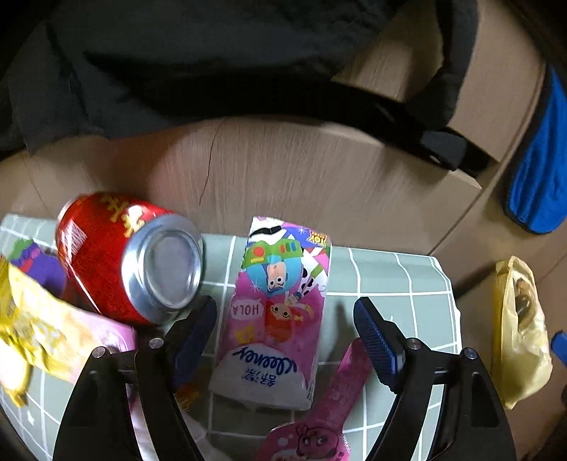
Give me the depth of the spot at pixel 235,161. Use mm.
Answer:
126 mm
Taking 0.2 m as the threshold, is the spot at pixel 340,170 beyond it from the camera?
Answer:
nope
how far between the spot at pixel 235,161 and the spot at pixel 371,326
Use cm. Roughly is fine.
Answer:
12 cm
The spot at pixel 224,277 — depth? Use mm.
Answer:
133 mm
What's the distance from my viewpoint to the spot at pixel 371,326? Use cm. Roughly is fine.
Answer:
9 cm
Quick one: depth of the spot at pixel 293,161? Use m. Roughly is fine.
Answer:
0.13 m
